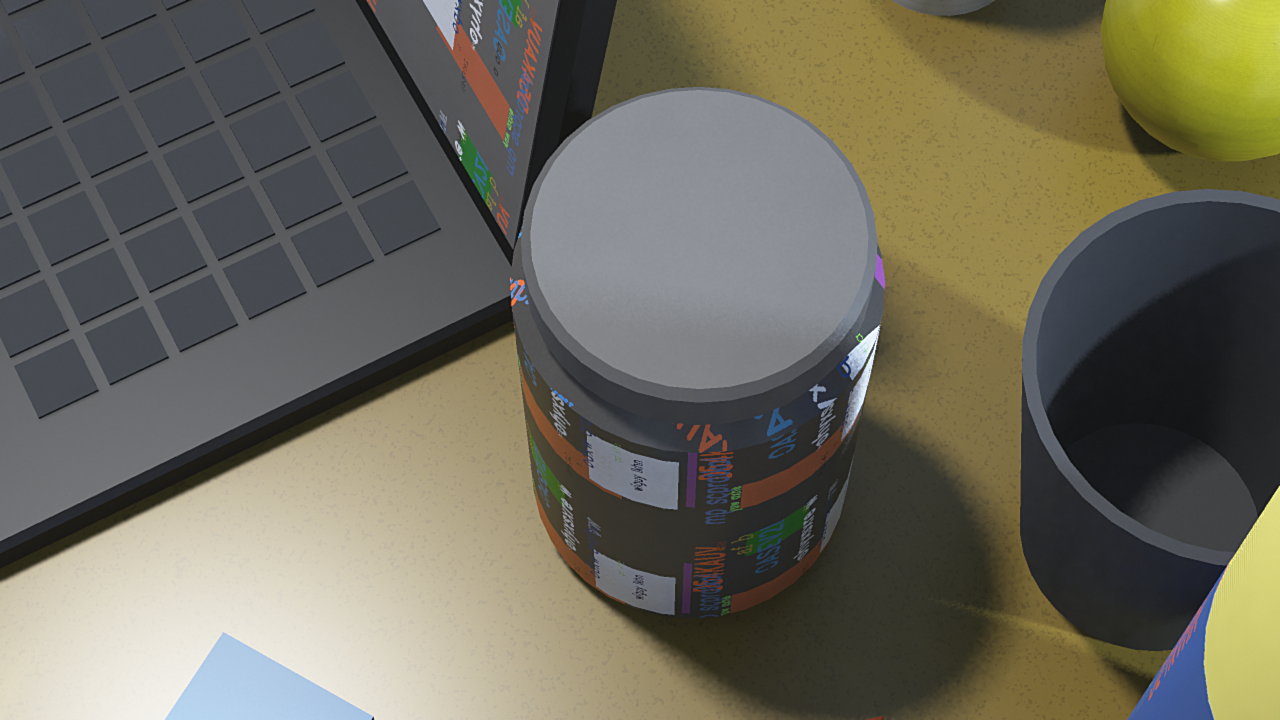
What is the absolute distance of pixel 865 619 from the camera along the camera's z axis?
0.571 meters

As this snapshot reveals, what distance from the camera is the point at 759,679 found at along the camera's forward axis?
564 mm

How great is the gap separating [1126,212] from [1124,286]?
1.11 inches

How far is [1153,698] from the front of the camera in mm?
459

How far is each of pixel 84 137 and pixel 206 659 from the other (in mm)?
155

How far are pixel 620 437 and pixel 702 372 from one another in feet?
0.086

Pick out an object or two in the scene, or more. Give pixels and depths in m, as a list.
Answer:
- jar (695, 346): 0.460 m

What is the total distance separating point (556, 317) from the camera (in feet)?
1.517

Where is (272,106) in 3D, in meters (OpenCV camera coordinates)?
(-0.097, -0.067, 0.618)

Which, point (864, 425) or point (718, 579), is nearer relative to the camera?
point (718, 579)

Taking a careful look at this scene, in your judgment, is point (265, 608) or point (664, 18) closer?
point (265, 608)

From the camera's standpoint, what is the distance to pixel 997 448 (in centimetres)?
59.0

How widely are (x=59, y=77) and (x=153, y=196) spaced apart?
0.150ft

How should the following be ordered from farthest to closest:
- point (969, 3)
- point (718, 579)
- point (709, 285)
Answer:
point (969, 3), point (718, 579), point (709, 285)

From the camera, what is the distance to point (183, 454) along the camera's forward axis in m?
0.577

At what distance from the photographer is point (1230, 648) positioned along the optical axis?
39.1 cm

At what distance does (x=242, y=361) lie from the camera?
1.927 feet

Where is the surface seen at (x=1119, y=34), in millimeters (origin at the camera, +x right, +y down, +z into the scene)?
(121, -82, 592)
